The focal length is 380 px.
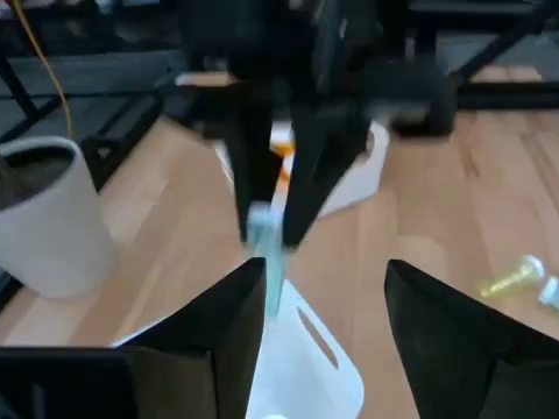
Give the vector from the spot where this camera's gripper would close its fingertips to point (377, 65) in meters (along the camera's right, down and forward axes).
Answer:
(0.035, -0.091, 0.076)

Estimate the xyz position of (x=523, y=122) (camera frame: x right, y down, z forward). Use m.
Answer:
(0.393, -0.140, 0.590)

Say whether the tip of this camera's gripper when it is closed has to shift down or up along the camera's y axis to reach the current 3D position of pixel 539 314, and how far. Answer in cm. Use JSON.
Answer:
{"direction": "down", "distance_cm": 8.0}

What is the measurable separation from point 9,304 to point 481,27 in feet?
3.412

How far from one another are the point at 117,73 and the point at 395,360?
353.3cm

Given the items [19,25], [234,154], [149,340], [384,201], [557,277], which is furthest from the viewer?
[19,25]

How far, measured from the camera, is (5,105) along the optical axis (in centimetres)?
295.0

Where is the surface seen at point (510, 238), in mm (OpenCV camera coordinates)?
(263, 32, 417)

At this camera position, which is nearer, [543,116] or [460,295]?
[460,295]

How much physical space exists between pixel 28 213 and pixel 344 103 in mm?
297

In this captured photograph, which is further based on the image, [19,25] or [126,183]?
[19,25]

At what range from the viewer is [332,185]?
0.760 ft

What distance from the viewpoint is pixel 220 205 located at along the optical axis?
519mm

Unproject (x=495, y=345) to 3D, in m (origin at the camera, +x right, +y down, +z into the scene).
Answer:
(0.035, 0.022, 0.059)

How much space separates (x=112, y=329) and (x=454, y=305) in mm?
393

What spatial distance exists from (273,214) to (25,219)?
25.1 cm

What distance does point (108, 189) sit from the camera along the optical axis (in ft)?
1.899

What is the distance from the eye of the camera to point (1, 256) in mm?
363

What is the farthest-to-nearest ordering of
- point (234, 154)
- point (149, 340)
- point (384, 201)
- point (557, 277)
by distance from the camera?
point (384, 201), point (557, 277), point (234, 154), point (149, 340)

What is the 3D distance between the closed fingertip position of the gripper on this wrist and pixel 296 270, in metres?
0.314

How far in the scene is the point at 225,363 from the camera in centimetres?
6.6

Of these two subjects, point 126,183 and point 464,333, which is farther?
point 126,183

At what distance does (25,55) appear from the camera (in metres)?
3.064

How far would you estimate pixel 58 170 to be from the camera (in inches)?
15.68

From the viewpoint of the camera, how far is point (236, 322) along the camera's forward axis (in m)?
0.073

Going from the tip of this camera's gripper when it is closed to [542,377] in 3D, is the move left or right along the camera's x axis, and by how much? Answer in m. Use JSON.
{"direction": "right", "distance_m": 0.020}

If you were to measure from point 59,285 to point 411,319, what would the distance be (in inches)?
16.67
